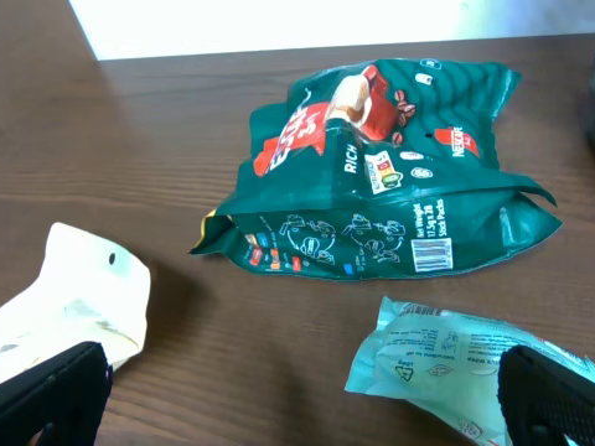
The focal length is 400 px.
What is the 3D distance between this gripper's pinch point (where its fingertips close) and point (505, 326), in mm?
142

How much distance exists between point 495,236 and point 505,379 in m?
0.166

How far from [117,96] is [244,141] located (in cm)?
26.0

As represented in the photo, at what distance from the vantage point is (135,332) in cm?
21.8

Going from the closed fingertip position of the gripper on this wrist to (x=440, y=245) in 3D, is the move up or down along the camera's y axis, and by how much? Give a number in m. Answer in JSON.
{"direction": "up", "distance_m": 0.020}

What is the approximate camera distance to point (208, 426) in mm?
225

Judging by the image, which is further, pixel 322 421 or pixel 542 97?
pixel 542 97

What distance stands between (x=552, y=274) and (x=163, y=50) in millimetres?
635

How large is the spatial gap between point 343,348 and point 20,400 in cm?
19.8

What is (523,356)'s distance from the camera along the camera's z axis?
0.273ft

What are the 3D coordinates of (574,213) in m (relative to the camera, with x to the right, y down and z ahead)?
(0.207, -0.007, 0.295)

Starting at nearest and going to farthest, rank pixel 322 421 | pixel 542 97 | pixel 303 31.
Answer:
pixel 322 421
pixel 542 97
pixel 303 31

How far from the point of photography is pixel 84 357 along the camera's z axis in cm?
8.8

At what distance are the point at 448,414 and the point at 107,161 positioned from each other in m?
0.414

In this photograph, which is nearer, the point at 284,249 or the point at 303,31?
the point at 284,249

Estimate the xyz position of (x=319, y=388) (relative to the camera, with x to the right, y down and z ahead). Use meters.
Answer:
(0.013, 0.095, 0.231)

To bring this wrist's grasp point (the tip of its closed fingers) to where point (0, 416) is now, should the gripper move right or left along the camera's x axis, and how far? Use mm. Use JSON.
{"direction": "left", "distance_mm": 48}

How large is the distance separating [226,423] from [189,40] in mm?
585

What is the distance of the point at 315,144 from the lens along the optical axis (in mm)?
269

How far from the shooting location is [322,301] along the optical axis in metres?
0.273

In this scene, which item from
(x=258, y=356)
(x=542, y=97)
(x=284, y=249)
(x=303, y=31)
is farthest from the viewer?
(x=303, y=31)

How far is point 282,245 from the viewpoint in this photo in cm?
27.7

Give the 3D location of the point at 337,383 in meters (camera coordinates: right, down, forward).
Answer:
(0.023, 0.093, 0.232)

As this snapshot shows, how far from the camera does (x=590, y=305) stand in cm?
24.2

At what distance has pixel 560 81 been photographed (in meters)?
0.431

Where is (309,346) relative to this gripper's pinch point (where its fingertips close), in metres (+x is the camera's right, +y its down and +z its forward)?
(0.007, 0.043, 0.156)

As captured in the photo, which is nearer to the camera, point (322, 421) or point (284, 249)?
point (322, 421)
